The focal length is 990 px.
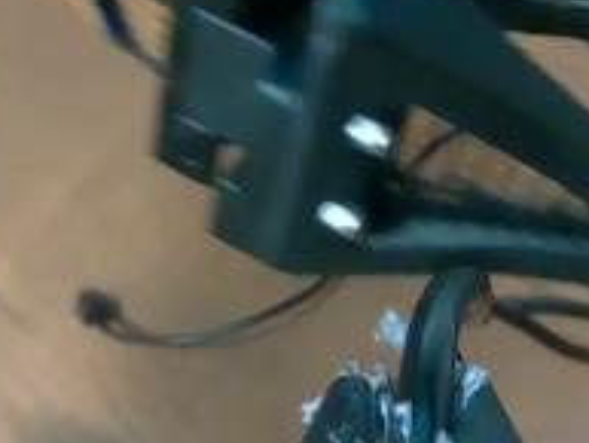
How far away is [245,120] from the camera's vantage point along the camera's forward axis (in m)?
0.167

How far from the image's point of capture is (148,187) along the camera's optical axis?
65.2cm

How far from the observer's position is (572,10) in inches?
9.01

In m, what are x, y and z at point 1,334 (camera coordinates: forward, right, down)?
(0.638, -0.177, 0.067)

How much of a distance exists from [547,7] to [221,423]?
0.356 metres

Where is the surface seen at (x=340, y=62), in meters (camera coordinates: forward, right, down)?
(0.146, 0.007, -0.024)

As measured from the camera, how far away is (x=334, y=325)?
53.8cm

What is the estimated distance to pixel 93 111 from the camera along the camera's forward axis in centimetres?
71.3

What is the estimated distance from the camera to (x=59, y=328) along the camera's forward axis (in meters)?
0.621

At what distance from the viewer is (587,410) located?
1.494ft

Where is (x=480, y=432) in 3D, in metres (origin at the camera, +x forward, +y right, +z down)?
(0.078, 0.015, 0.016)

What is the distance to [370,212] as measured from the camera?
0.572ft

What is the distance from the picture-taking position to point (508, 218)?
17.1 cm

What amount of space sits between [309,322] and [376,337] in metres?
0.043
